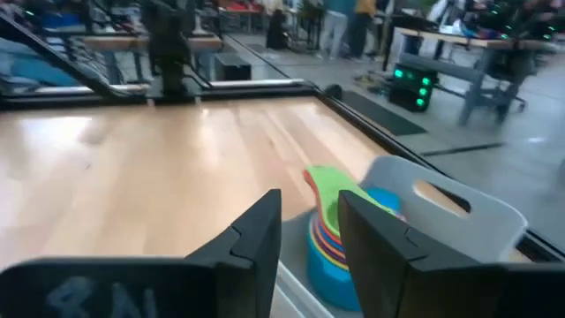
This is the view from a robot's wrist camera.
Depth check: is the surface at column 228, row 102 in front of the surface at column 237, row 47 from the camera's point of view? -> yes
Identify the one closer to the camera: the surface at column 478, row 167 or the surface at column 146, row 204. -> surface at column 146, row 204
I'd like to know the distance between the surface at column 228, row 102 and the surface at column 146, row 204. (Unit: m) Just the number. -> 0.428
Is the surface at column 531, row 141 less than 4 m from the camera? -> yes
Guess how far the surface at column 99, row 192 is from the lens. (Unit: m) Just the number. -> 0.370
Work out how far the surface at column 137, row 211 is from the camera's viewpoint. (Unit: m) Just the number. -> 0.337
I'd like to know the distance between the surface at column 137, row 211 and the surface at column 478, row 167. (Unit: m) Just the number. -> 2.587
